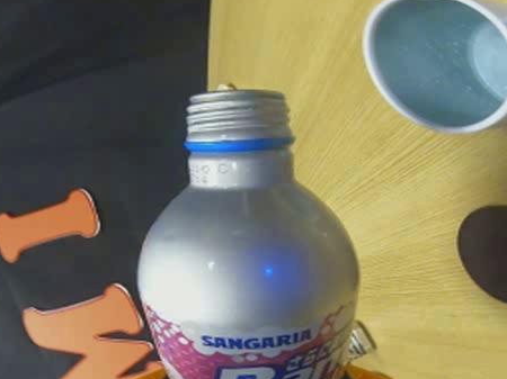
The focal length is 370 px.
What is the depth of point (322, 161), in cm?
32.3
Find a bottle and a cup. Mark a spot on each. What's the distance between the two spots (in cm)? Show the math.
Bottle: at (249, 254), depth ≈ 8.5 cm
Cup: at (479, 66), depth ≈ 11.6 cm
Offset across the image ≈ 13.3 cm
Depth offset = 11.6 − 8.5 = 3.1 cm
Straight-line distance = √(offset across the image² + depth offset²) = √(13.3² + 3.1²) = 13.7 cm
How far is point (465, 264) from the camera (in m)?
0.21
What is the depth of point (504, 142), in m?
0.14
